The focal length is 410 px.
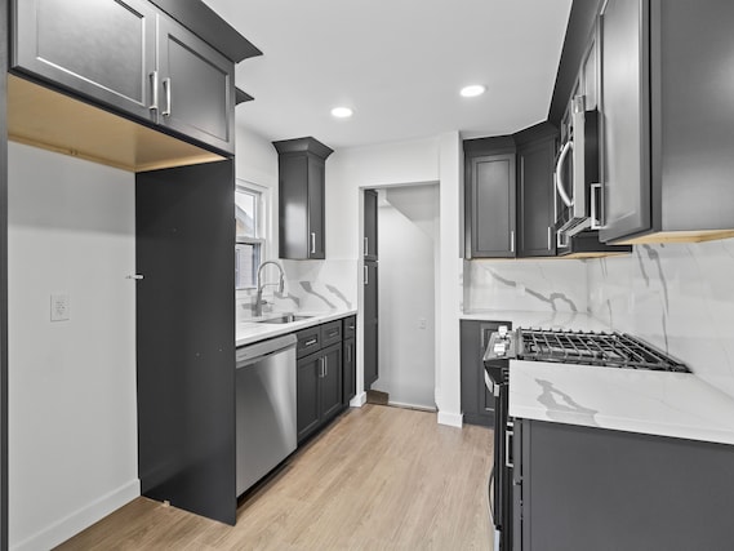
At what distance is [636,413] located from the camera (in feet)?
3.73

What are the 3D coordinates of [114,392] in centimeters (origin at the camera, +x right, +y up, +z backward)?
(-135, -63, -217)

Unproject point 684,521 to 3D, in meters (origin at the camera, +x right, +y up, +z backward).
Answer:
(0.80, -0.62, -1.06)

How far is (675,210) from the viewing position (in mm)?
929

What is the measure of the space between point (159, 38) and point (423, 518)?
8.23 ft

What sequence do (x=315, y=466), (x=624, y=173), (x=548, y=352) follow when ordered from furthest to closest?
(x=315, y=466) → (x=548, y=352) → (x=624, y=173)

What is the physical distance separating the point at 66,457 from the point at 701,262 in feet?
9.17

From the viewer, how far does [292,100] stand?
2.74 meters

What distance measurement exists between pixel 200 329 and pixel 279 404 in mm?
753

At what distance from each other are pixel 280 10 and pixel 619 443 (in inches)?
80.5

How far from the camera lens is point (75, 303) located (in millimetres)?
1959

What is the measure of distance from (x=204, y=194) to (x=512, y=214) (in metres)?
2.51

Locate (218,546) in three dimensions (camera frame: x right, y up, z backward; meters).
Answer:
(-0.69, -1.26, -1.91)

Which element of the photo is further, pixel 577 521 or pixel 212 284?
pixel 212 284

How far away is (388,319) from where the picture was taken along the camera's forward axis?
465 centimetres

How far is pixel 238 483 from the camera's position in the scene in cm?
217

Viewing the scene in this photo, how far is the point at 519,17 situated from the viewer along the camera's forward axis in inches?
74.0

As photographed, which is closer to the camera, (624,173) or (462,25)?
(624,173)

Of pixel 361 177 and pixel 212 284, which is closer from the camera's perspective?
pixel 212 284

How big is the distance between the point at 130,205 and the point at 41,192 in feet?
1.49

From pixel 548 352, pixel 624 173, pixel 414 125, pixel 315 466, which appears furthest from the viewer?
pixel 414 125

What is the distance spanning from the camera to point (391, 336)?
15.3 feet

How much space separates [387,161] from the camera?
372 centimetres
